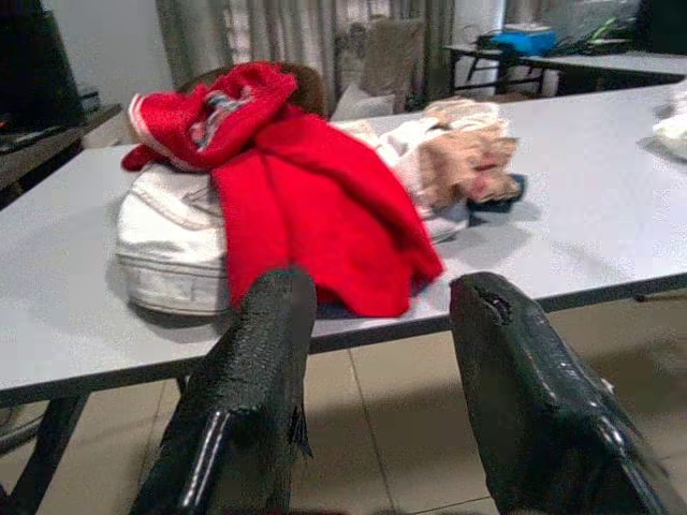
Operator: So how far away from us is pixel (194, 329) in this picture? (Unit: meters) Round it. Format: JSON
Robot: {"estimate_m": 0.31}
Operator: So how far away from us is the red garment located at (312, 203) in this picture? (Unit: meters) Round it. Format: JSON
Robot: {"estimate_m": 0.36}
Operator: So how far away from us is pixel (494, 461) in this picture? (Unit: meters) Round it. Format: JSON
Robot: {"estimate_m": 0.08}
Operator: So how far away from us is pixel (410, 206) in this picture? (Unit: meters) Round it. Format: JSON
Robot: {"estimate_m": 0.37}
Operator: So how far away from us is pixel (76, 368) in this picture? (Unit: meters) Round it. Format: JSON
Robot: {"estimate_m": 0.29}
